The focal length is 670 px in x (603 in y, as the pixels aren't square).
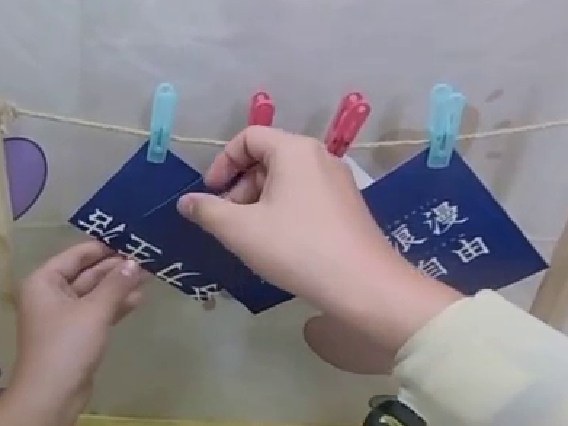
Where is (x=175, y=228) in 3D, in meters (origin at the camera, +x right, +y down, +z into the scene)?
(-0.079, 0.011, 0.510)

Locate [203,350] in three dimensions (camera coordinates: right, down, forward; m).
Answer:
(-0.079, 0.158, 0.704)

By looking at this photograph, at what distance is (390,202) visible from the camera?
20.27 inches

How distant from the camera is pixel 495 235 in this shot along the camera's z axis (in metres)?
0.54

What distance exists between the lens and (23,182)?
540 mm

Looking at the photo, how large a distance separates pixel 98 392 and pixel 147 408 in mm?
61

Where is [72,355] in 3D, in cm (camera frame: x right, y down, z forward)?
(-13.0, 9.9, 40.8)

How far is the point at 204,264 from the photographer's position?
53.6cm

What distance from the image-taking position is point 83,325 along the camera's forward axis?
16.42 inches

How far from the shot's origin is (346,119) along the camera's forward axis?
18.61 inches

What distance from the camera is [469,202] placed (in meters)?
0.52

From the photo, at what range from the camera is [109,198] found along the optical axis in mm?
480

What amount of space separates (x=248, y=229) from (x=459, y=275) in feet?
0.74

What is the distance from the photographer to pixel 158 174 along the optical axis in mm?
481

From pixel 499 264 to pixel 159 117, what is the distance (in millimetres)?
276
